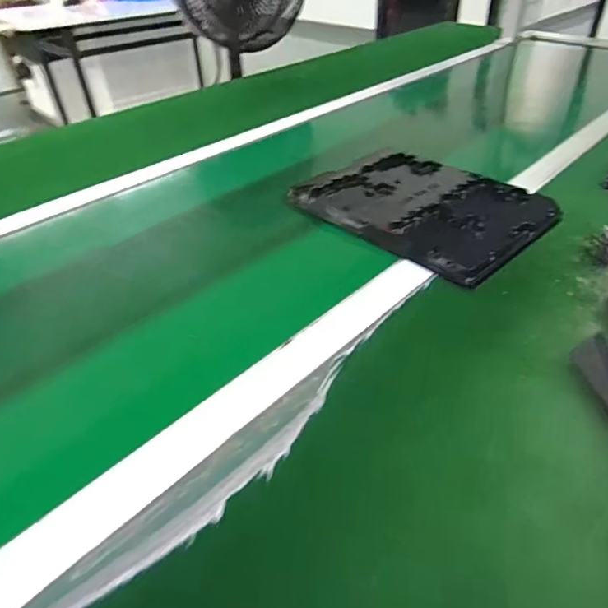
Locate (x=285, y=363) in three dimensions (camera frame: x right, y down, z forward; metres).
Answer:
(-0.016, 0.051, 0.416)

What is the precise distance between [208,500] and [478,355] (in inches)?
9.44

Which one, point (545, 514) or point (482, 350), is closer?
point (545, 514)

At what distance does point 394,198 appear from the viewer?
1.976 feet

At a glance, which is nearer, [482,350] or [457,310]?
[482,350]

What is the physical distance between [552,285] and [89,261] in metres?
0.503

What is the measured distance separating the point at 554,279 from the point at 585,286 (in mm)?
29

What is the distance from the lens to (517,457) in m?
0.334

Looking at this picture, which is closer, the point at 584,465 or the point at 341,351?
the point at 584,465

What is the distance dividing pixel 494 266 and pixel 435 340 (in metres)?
0.137

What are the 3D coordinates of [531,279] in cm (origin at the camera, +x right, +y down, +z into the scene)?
(23.3, -2.5, 48.4)

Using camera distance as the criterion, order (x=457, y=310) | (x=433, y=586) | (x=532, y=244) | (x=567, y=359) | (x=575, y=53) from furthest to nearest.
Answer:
(x=575, y=53) > (x=532, y=244) > (x=457, y=310) > (x=567, y=359) > (x=433, y=586)

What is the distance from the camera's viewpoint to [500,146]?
1.445 m

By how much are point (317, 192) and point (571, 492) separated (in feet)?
1.445

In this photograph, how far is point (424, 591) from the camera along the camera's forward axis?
279mm

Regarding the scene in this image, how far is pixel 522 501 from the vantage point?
31.3 centimetres

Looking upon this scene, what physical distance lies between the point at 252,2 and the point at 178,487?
112.7 centimetres

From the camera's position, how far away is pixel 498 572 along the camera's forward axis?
0.916ft

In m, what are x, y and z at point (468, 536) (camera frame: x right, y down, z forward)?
(0.102, 0.143, 0.299)

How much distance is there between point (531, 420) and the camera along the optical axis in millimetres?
354

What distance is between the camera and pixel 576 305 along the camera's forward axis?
1.475 feet

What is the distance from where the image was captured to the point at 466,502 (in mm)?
316

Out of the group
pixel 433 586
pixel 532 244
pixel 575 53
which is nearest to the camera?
pixel 433 586
